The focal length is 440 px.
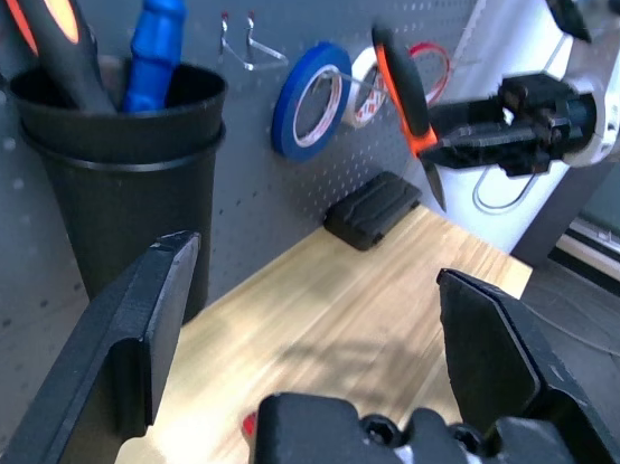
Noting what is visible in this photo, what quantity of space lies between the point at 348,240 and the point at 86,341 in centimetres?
59.0

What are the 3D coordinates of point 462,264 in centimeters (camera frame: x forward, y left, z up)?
(68.2, -23.2, -4.9)

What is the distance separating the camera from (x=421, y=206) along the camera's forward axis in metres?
0.79

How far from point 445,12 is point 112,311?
2.353 ft

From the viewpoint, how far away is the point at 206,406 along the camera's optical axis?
417 millimetres

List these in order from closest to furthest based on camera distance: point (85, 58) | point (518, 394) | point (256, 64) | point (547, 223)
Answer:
point (518, 394) < point (85, 58) < point (256, 64) < point (547, 223)

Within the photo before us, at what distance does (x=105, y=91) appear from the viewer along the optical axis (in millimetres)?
194

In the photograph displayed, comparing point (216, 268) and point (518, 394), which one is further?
point (216, 268)

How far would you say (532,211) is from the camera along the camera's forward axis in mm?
1102

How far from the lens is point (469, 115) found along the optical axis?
1.266 ft

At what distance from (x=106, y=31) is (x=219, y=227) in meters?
0.21

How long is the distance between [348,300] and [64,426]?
519 mm

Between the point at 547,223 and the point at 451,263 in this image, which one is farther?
the point at 547,223

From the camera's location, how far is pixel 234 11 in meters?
0.30

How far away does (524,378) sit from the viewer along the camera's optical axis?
0.09 metres

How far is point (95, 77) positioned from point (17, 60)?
1.73 inches

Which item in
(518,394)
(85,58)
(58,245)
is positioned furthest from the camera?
(58,245)

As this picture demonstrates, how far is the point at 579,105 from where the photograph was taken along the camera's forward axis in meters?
0.34

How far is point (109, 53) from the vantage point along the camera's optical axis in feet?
0.78

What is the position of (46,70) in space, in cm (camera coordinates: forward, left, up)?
(18.2, 11.1, 6.8)

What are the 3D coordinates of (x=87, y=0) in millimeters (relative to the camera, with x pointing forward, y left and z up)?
(216, 110, 114)

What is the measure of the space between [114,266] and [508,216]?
3.444 feet
